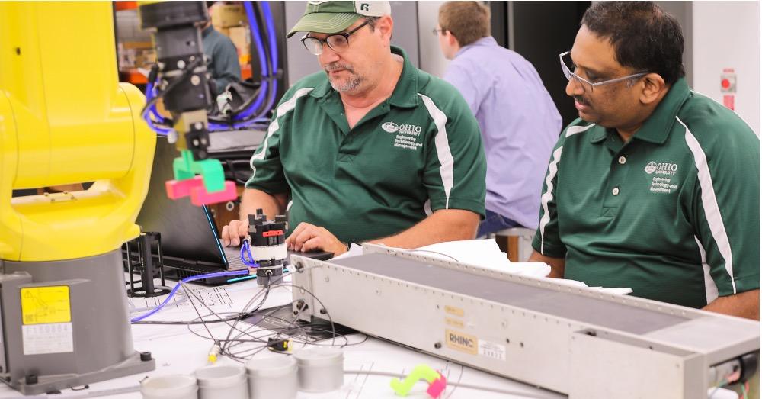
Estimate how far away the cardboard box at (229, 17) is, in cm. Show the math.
Edge pixels: (210, 15), (246, 15)
Actual size ≈ 11.9 cm
Size in the image = 246 - 210 = 36 px
Focal length ≈ 1630 px
Depth = focal length × actual size / size in the image = 1630 × 11.9 / 36 = 538.8 cm
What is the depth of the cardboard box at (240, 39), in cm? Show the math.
Edge pixels: (242, 26), (242, 55)
Actual size ≈ 10.0 cm
Size in the image = 55 - 26 = 29 px
Depth = focal length × actual size / size in the image = 1630 × 10.0 / 29 = 562.1 cm
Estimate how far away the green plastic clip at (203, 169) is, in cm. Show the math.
Edge pixels: (173, 162), (225, 180)
Actual size ≈ 8.2 cm
Size in the image = √((225 - 173)² + (180 - 162)²) = 55 px
Depth = focal length × actual size / size in the image = 1630 × 8.2 / 55 = 243.0 cm
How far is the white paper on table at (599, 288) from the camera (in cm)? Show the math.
Edge pixels: (551, 280), (632, 292)
Actual size ≈ 13.0 cm
Size in the image = √((632 - 551)² + (292 - 280)²) = 82 px
Depth = focal length × actual size / size in the image = 1630 × 13.0 / 82 = 258.4 cm
